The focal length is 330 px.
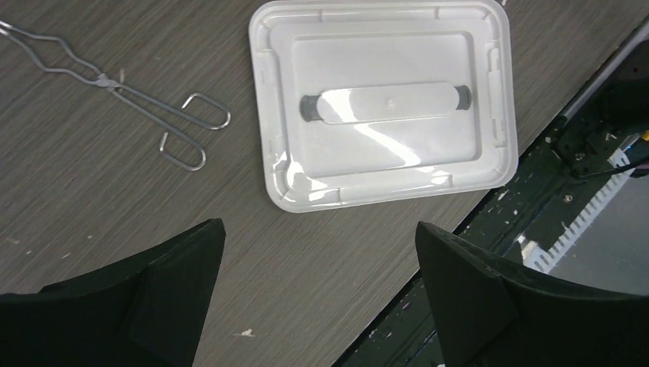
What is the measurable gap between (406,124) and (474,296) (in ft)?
1.01

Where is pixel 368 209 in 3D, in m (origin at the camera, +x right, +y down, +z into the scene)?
(0.050, 0.029, 0.378)

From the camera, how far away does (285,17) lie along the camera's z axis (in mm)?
344

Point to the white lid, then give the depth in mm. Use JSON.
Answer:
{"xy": [383, 99], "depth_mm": 372}

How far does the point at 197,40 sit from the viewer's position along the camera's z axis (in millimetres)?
339

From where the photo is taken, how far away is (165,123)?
33.6 cm

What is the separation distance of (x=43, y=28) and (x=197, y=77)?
0.15 metres

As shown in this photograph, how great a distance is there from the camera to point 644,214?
443 mm

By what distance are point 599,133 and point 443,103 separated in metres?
0.21

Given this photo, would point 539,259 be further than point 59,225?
Yes

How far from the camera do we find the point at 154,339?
88 millimetres

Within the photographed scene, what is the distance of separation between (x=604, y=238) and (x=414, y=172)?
0.941 ft

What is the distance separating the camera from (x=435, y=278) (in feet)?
0.40

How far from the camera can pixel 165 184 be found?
0.34 meters

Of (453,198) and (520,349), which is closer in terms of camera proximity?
(520,349)

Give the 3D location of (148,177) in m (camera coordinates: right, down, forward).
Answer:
(-0.179, -0.007, 0.336)

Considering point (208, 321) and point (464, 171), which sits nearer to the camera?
point (208, 321)

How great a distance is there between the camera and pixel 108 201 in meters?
0.33
